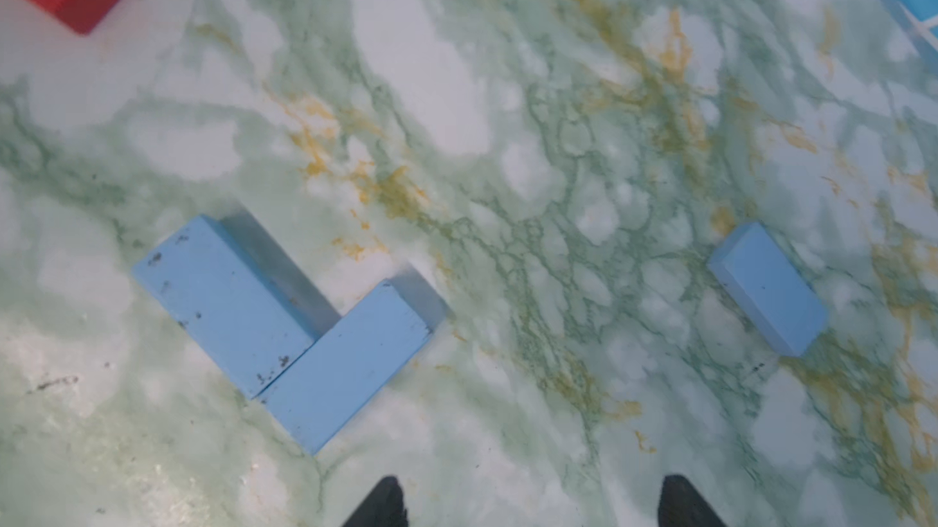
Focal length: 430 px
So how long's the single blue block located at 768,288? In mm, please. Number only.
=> 66
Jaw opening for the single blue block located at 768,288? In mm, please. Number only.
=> 34
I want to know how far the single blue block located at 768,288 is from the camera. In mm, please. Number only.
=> 214
